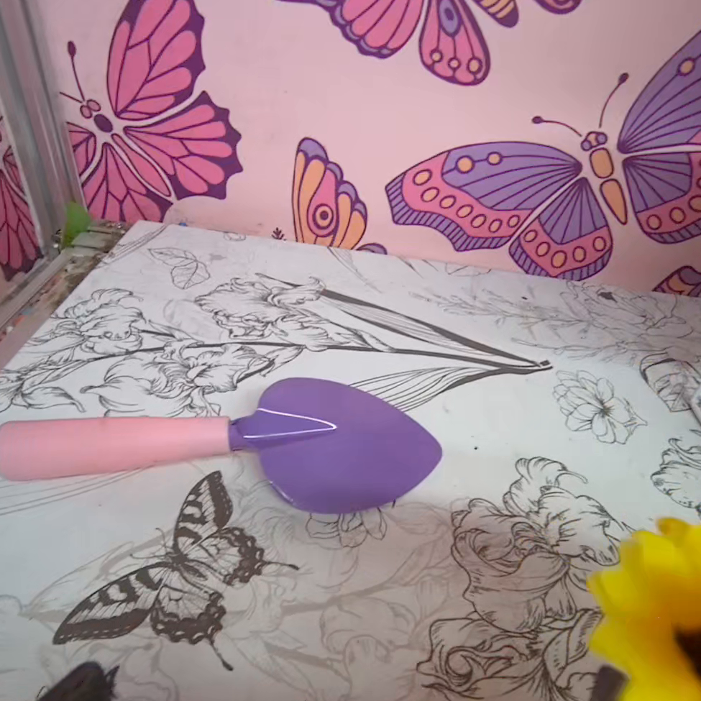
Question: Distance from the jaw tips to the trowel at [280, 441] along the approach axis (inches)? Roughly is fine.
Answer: around 5in

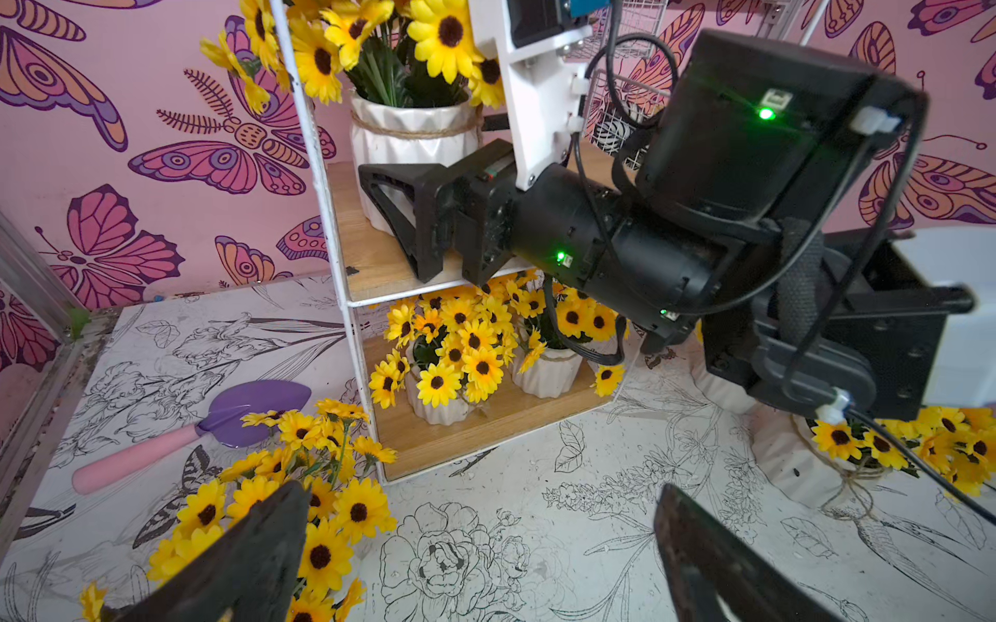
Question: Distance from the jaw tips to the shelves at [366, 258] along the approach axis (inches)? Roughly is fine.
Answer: around 6in

